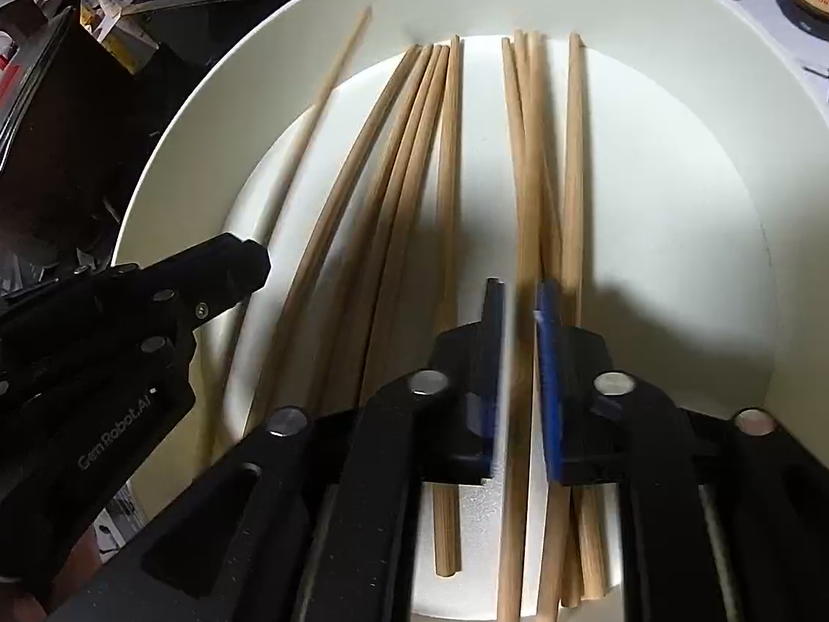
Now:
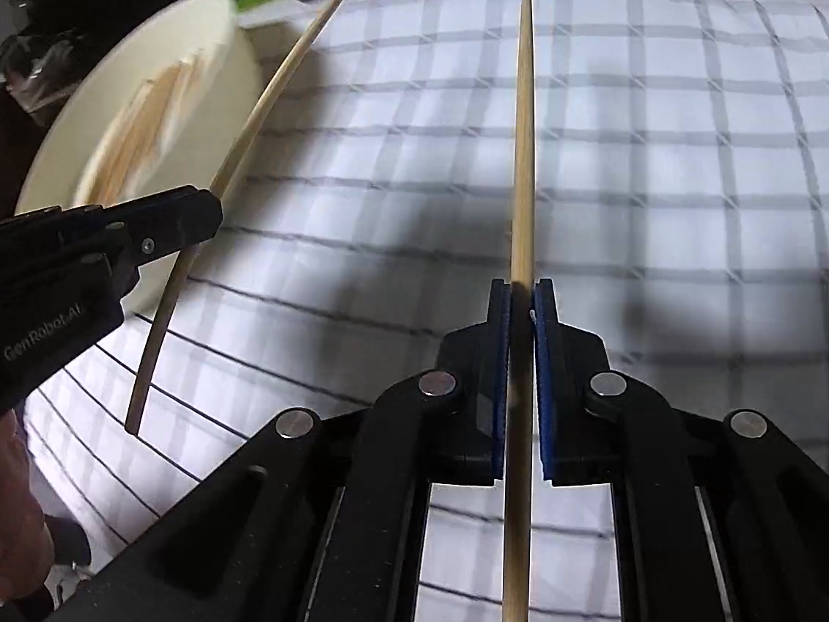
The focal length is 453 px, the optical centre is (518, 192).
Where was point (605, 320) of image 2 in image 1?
out of view
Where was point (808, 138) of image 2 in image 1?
out of view
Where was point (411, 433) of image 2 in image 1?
on the gripper
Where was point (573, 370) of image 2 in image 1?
on the gripper
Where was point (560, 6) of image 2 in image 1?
out of view
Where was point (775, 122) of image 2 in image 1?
out of view
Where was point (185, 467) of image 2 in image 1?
out of view
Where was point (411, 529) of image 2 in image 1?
on the gripper
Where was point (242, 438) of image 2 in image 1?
out of view
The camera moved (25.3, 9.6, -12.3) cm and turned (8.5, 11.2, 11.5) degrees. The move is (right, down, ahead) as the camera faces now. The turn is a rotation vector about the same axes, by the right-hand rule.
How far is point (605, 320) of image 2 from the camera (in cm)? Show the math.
Same point in image 1: out of view, so can't triangulate
Estimated depth ≈ 18.8 cm
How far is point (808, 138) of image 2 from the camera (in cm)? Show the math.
Same point in image 1: out of view, so can't triangulate
Estimated depth ≈ 21.1 cm
